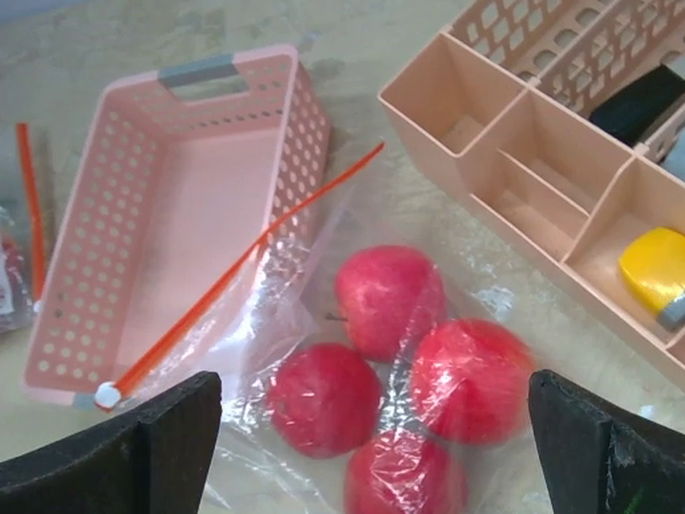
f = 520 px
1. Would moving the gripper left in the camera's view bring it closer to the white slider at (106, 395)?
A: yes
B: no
A: yes
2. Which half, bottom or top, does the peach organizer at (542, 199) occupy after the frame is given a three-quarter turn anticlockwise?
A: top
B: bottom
B: bottom
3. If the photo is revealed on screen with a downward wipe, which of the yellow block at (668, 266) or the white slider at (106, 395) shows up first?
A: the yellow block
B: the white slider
A: the yellow block
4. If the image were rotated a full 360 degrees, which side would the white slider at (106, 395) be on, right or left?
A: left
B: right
A: left
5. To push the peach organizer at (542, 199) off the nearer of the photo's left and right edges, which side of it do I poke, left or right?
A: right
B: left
B: left
